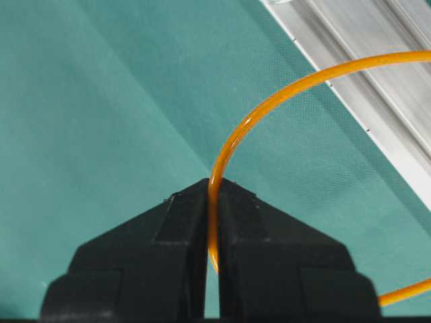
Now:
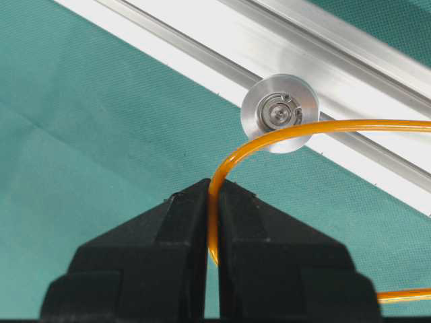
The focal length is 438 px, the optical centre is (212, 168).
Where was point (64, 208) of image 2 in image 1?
[0, 19]
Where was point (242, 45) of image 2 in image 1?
out of view
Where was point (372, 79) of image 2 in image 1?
out of view
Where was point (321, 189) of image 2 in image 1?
[267, 69]
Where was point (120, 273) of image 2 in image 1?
on the gripper
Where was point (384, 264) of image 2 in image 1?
[299, 160]
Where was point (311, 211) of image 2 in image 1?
[250, 89]
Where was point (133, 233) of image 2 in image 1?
on the gripper
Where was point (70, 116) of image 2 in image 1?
out of view
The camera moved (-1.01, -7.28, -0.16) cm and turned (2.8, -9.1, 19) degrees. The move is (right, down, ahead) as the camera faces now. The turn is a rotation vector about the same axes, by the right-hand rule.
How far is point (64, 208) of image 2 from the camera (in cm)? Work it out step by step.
Same point in image 1: (0, 19)
Lens distortion: small
Corrected for the turn = (0, 19) rotated by (-2.8, 9.1, -19) degrees = (51, 111)
Parallax in y = 111 - 208 = -97 px
Pixels from centre = 111 - 168 = -57 px
Depth = (focal length · move down - pixels from centre · move ahead) / parallax = (438 · (-7.28) - (-57) · (-0.16)) / (-97) = (-3188.64 - 9.12) / (-97) = -3197.76 / (-97) = 33.0 cm
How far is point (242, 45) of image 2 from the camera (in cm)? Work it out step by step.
Same point in image 1: out of view, so can't triangulate
Estimated depth ≈ 23.2 cm
